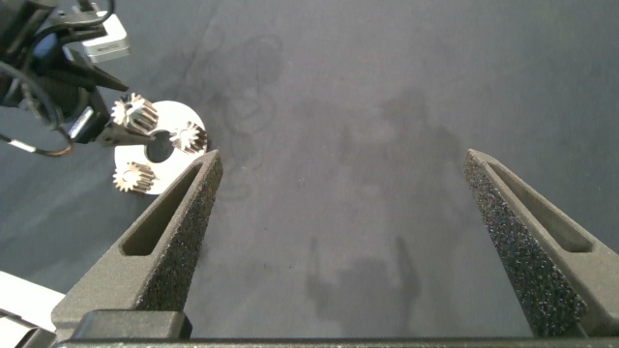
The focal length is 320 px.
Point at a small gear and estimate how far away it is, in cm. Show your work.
Position in the image: (133, 177)
Opposite edges: (133, 191), (134, 162)
Apparent span = sqrt((134 - 133)^2 + (191 - 162)^2) = 29 px
Physical span ≈ 3.9 cm
Distance = focal length * physical span / apparent span = 320 * 3.9 / 29 = 43.0 cm
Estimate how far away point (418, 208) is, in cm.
38.6
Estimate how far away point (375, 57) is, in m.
0.438
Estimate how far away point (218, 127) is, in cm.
45.0
